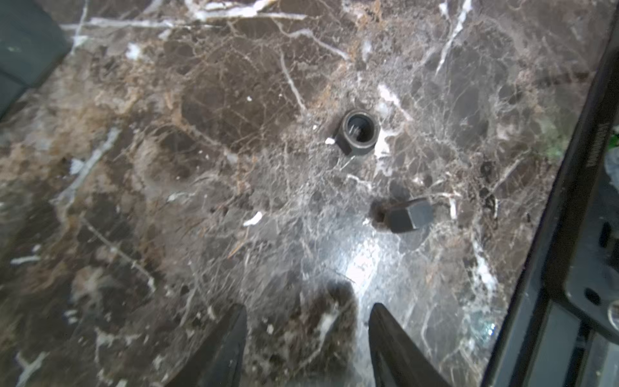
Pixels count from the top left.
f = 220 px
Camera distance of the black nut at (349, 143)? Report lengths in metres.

0.111 m or so.

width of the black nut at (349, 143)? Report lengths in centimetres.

Around 2.1 cm across.

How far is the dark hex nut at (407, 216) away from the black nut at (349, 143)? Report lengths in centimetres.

4.4 cm

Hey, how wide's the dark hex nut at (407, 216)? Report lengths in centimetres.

I'd say 1.2 cm.

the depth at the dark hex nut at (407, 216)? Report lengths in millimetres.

It's roughly 102 mm from the lens.

